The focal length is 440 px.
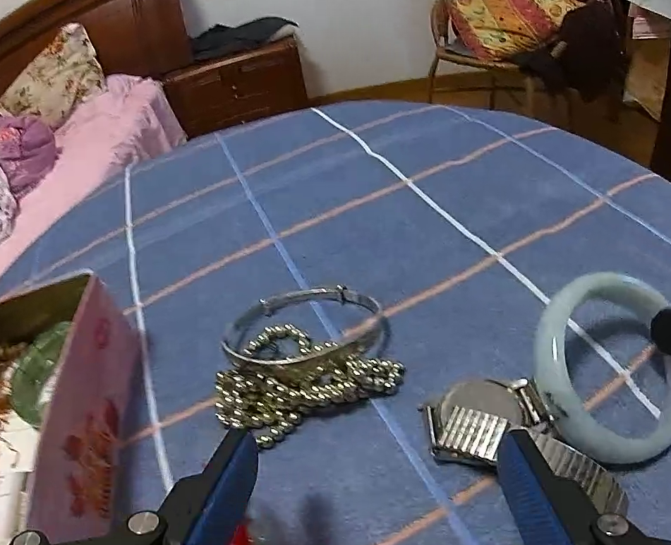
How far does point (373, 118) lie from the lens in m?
0.354

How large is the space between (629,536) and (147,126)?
1.447 metres

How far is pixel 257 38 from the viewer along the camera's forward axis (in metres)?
1.539

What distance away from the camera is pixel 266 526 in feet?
0.435

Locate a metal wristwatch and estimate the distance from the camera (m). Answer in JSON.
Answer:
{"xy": [470, 419], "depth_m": 0.139}

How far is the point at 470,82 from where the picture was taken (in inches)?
74.32

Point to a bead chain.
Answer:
(300, 392)

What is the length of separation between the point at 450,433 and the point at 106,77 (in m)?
1.829

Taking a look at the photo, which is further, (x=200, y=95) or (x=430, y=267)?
(x=200, y=95)

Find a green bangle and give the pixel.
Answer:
[43,372]

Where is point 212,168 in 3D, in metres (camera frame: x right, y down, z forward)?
(-0.100, -0.086, 0.338)

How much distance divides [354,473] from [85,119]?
1582 mm

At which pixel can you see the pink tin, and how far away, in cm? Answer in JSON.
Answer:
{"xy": [83, 402], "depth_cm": 15.0}

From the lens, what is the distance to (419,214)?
0.249 m

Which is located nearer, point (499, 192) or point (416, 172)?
point (499, 192)

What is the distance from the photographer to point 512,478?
0.093 m

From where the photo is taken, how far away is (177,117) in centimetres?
155.7

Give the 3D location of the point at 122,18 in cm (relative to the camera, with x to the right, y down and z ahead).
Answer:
(-87.1, -104.1, 138.3)

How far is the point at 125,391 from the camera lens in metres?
0.186

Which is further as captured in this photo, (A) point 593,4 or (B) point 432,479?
(A) point 593,4

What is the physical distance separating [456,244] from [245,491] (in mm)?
168
